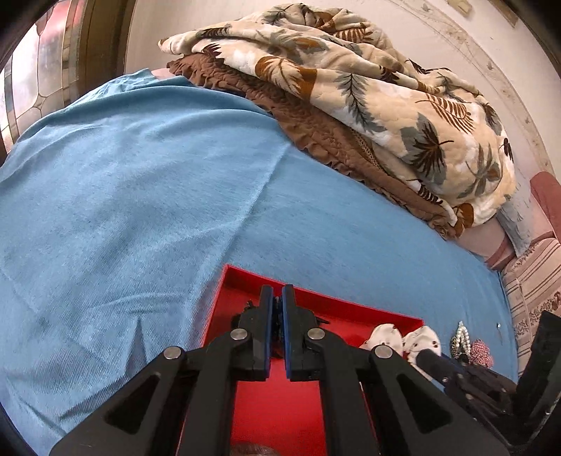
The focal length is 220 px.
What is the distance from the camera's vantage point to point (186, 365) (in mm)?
62

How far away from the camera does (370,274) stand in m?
0.26

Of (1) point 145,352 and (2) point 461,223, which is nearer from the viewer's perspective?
(1) point 145,352

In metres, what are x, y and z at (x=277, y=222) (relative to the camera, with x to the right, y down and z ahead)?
(-0.001, -0.014, 0.254)

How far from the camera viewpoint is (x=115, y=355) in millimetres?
110

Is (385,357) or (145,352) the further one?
(145,352)

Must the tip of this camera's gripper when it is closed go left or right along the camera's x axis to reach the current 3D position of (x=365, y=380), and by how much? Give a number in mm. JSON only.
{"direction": "right", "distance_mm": 33}

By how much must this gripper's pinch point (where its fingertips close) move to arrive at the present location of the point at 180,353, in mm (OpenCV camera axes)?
(-35, 8, -68)

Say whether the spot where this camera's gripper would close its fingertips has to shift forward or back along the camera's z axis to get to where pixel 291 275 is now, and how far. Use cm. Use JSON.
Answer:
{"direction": "forward", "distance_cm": 8.8}

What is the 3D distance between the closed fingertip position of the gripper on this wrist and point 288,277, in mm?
87

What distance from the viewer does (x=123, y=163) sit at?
0.21 metres

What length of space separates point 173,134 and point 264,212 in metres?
0.20

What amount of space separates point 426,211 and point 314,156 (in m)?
0.29

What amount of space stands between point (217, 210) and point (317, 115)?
0.27 m

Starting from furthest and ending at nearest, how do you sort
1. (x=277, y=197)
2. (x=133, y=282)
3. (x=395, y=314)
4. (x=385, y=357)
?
(x=277, y=197) > (x=395, y=314) > (x=133, y=282) > (x=385, y=357)

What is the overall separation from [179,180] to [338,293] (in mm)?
226

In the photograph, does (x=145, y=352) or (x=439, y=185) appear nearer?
(x=145, y=352)

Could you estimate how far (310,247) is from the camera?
25.1 centimetres

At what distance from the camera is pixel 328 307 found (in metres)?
0.19

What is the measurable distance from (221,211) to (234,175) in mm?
67

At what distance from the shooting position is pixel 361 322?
20.4cm

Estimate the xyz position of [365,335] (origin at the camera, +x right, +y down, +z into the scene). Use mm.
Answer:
(94, 109, 201)

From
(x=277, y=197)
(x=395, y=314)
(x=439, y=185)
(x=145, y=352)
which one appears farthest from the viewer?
(x=439, y=185)

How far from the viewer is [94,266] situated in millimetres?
140

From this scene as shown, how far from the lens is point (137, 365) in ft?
0.38

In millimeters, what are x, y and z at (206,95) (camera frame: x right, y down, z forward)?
(-133, -255, 317)

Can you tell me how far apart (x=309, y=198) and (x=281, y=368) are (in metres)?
0.23
